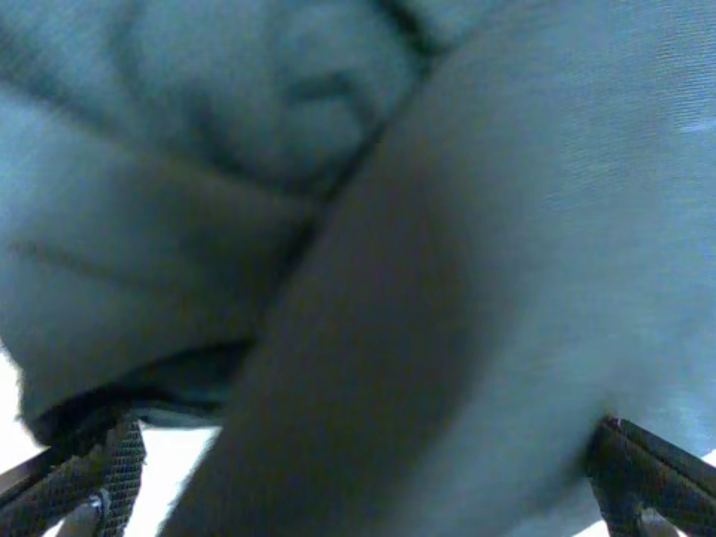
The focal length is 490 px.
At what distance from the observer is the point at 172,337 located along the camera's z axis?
0.105 meters

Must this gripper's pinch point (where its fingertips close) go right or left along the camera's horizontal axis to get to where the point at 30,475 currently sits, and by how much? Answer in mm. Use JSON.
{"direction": "left", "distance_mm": 47}

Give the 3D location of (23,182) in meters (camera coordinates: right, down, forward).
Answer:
(-0.068, -0.018, 0.099)

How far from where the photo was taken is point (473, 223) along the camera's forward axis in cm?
10.2

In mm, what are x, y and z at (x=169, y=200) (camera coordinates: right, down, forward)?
(-40, -15, 104)

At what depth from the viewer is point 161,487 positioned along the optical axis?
0.131m

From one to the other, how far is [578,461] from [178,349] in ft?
0.294

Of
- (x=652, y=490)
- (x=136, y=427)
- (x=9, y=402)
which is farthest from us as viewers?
(x=9, y=402)

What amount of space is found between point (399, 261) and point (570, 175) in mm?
45

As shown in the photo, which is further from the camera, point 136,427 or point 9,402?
point 9,402

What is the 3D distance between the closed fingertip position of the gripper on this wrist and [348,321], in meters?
0.024

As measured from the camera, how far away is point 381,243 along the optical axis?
0.331 ft

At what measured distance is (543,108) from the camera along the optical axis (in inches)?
4.20

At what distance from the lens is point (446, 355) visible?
0.101m

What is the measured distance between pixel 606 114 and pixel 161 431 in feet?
0.444

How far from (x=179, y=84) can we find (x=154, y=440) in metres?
0.089

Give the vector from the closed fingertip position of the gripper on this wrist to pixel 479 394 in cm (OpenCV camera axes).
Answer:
(2.4, -0.8, 0.7)

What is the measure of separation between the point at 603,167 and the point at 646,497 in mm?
71

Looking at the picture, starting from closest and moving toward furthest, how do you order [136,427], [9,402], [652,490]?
[652,490] < [136,427] < [9,402]

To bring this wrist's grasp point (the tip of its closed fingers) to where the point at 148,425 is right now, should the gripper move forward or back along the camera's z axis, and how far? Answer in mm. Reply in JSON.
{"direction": "forward", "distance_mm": 30}

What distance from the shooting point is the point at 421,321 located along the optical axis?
0.330ft

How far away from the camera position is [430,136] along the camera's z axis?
4.05 inches

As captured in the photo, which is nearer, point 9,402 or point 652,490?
point 652,490

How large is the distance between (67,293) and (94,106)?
0.039 m

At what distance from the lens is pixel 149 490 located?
0.130 m

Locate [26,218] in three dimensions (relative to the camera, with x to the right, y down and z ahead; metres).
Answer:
(-0.068, -0.010, 0.099)
